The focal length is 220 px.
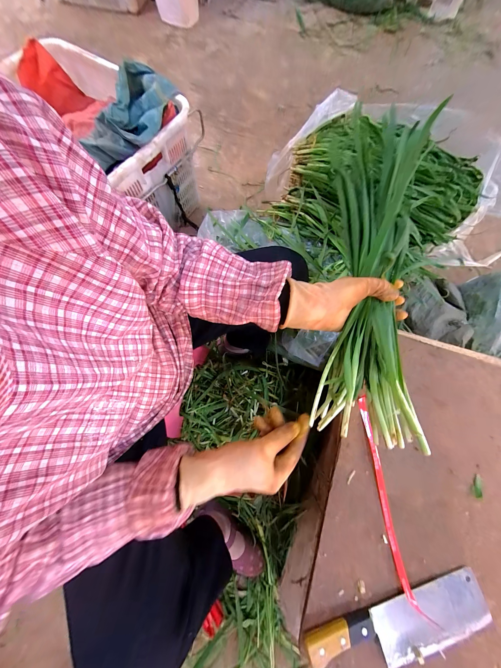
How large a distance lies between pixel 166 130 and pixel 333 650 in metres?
1.111

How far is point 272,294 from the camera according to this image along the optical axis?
274 mm

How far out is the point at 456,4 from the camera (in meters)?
1.376

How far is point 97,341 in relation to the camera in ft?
0.728

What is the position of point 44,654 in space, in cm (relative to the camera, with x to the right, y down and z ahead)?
(-53.3, 82.9, 56.8)

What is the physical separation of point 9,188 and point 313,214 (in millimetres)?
618

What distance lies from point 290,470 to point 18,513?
0.265m

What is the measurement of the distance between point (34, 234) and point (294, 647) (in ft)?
3.378

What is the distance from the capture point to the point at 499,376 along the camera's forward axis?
42.9cm

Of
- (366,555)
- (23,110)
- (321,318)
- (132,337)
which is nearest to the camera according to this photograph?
(23,110)

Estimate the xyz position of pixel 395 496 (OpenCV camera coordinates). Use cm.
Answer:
(24.1, 26.9, 36.5)

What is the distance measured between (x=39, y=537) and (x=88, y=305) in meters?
0.246

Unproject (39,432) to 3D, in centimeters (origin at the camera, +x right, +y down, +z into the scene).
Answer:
(-18.6, 8.7, 19.4)

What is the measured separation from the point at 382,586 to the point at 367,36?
96.56 inches

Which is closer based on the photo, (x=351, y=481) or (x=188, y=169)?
(x=351, y=481)

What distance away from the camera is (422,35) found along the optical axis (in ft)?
4.365

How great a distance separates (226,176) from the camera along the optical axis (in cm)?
105.4

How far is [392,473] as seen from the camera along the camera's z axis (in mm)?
377

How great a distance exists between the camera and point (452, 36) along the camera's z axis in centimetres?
132.0

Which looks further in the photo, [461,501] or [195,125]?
[195,125]

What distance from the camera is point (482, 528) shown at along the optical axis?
350 mm

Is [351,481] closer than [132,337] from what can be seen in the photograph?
No

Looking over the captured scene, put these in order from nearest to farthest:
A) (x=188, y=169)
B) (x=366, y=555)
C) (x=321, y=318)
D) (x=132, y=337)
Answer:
(x=132, y=337)
(x=321, y=318)
(x=366, y=555)
(x=188, y=169)
